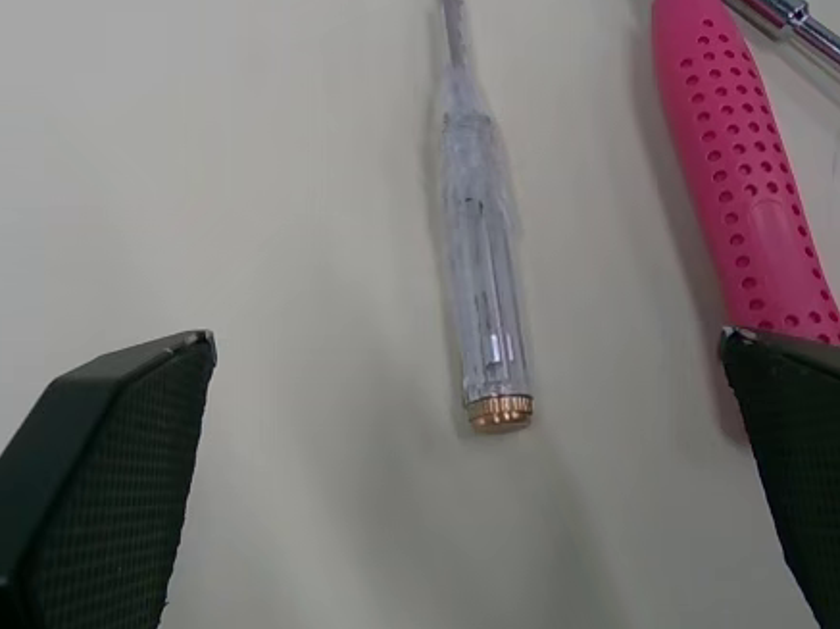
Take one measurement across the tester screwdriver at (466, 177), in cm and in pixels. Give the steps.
Actual size ≈ 1.4 cm
Edges: (442, 180), (507, 173)
Apparent size = √((507 − 442)² + (180 − 173)²) = 65 px
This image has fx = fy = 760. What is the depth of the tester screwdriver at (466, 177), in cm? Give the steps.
Depth = focal length × actual size ÷ apparent size = 760 × 1.4 ÷ 65 = 16.4 cm
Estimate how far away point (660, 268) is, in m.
0.159
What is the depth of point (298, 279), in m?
0.162
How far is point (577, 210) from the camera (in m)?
0.165
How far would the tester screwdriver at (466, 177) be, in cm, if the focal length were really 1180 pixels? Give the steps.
Depth = focal length × actual size ÷ apparent size = 1180 × 1.4 ÷ 65 = 25.4 cm
